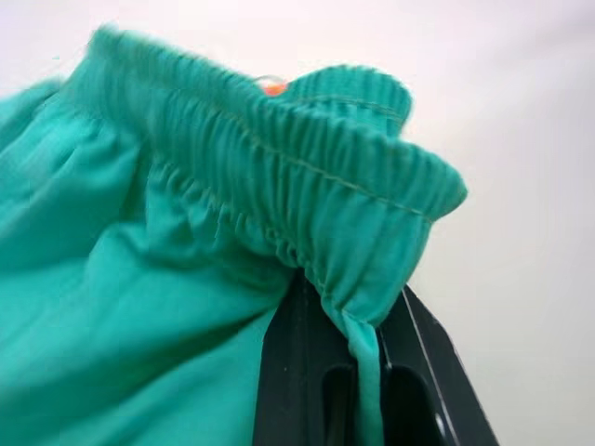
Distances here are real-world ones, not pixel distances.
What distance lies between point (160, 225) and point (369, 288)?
55 mm

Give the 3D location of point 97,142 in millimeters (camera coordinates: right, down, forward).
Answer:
(-53, -22, 98)

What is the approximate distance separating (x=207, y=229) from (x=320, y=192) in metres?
0.03

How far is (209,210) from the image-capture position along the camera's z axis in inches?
3.32

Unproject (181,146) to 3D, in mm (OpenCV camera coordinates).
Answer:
(-26, -18, 86)

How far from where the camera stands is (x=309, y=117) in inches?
2.52

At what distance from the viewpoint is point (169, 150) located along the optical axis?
8.9 centimetres

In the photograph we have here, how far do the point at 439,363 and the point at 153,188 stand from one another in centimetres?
7.5

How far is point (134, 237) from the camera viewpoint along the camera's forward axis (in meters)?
0.09

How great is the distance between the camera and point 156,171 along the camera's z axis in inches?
3.64

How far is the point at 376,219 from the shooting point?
0.197 feet

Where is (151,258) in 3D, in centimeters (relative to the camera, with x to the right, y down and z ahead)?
(-3.6, 0.9, 9.2)

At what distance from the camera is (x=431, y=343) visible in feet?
0.20

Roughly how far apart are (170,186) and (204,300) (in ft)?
0.10

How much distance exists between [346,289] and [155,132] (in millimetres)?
61

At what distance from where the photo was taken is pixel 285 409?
0.05 m

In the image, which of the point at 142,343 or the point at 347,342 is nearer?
the point at 347,342

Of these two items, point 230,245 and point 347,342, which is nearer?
point 347,342

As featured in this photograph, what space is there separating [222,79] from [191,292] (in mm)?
49

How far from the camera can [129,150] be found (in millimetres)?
97
